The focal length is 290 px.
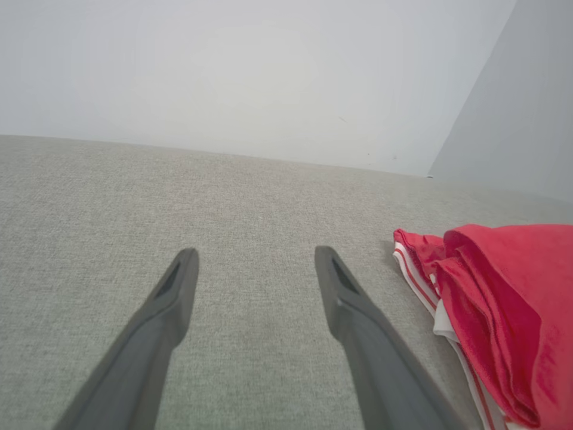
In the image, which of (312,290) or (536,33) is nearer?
(312,290)

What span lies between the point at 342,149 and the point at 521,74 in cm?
35.1

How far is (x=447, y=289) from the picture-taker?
0.21 m

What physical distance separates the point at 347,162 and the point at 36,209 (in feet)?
1.79

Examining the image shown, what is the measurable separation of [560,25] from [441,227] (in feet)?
1.65

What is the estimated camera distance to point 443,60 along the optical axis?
545 millimetres

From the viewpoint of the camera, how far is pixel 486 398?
0.18 meters

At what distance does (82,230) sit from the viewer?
0.22 metres

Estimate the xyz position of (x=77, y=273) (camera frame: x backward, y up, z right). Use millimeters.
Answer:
(-185, -40, -142)

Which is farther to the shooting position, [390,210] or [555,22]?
[555,22]

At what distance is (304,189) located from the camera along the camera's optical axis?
33.1cm

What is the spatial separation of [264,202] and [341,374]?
0.553 feet

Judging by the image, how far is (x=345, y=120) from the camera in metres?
0.58

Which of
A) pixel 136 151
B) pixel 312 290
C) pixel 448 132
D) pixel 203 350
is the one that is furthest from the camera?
pixel 448 132

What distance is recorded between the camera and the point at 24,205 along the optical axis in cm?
22.6

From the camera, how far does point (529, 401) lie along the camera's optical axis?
0.15 meters

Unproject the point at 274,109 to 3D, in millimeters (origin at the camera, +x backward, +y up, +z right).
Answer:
(-544, 201, -23)

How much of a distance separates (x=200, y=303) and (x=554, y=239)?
25.7cm

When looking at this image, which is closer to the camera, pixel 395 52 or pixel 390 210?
pixel 390 210

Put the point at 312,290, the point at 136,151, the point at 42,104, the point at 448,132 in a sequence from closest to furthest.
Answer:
the point at 312,290
the point at 136,151
the point at 42,104
the point at 448,132

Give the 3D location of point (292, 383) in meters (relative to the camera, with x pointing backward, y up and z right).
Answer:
(-0.164, -0.093, 0.003)

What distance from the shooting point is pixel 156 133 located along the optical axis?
527 mm

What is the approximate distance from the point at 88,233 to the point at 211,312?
12.2 centimetres
